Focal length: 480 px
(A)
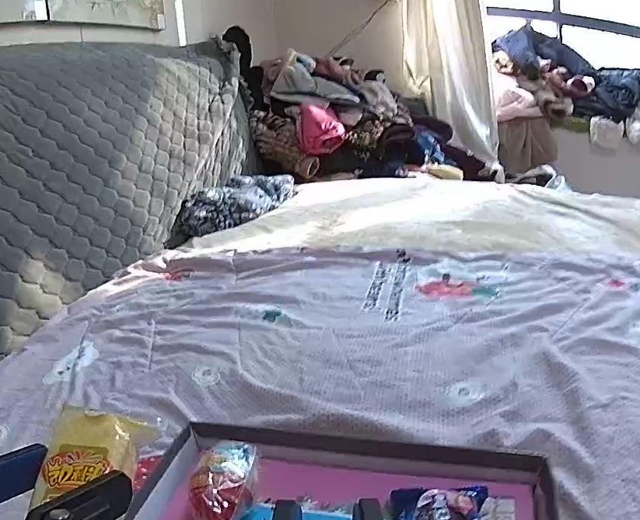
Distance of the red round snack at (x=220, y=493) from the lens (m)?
In this image, the depth of the red round snack at (x=220, y=493) is roughly 0.292 meters.

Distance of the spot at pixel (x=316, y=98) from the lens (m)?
The camera is separated from the spot at pixel (x=316, y=98) by 1.824 meters.

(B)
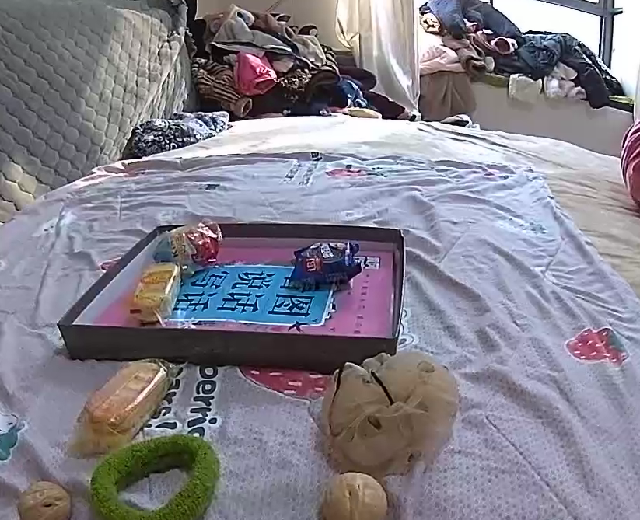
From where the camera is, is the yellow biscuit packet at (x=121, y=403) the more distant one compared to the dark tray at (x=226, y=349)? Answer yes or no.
No

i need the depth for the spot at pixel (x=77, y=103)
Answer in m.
Measured from the camera, the spot at pixel (x=77, y=103) is 1.129 meters away.

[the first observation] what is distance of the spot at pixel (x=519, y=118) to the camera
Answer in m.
In camera coordinates, the spot at pixel (x=519, y=118) has a depth of 2.310 meters.

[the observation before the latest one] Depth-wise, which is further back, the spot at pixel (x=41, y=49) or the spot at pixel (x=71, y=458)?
Checking the spot at pixel (x=41, y=49) against the spot at pixel (x=71, y=458), the farther from the camera turns out to be the spot at pixel (x=41, y=49).

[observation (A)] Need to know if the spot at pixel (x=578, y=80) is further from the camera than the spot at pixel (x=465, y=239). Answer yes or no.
Yes

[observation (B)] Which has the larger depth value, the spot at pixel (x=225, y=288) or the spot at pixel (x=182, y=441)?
Comparing how far the spot at pixel (x=225, y=288) and the spot at pixel (x=182, y=441) are from the camera, the farther is the spot at pixel (x=225, y=288).

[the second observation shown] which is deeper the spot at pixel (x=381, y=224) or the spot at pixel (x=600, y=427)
Between the spot at pixel (x=381, y=224) and the spot at pixel (x=600, y=427), the more distant from the lens is the spot at pixel (x=381, y=224).

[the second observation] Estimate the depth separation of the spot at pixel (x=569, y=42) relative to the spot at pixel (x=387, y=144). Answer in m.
The depth of the spot at pixel (x=569, y=42) exceeds that of the spot at pixel (x=387, y=144) by 1.331 meters.

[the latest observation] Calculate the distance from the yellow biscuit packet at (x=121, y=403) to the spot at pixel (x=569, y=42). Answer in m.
The segment joining the yellow biscuit packet at (x=121, y=403) and the spot at pixel (x=569, y=42) has a length of 3.261 meters.

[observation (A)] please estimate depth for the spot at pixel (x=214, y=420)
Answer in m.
The range from the camera to the spot at pixel (x=214, y=420) is 0.435 meters.

